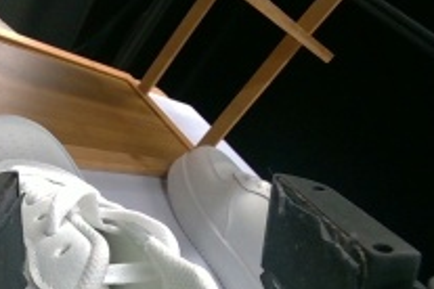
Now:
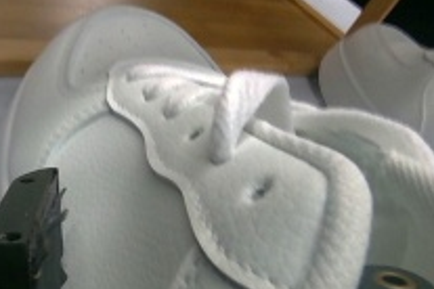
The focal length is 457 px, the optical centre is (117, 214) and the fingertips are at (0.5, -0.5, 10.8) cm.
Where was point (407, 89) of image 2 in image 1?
[221, 197]
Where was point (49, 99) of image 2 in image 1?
out of view
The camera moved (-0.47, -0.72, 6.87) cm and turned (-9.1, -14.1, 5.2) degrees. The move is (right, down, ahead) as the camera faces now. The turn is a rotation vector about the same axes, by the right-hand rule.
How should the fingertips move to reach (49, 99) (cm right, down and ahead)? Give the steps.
In image 1: out of view, so can't triangulate
Depth ≈ 15.0 cm
Right of the camera = (x − centre x) × depth ÷ focal length = (49 − 117) × 15.0 ÷ 457 = -2.2 cm
Down from the camera = (y − centre y) × depth ÷ focal length = (99 − 214) × 15.0 ÷ 457 = -3.8 cm
From the fingertips = (right, down, depth) − fingertips = (-2.2, -3.8, 15.0) − (0.5, -0.5, 10.8) = (-2.7, -3.3, 4.2) cm
Would the fingertips close on that exact spot? no
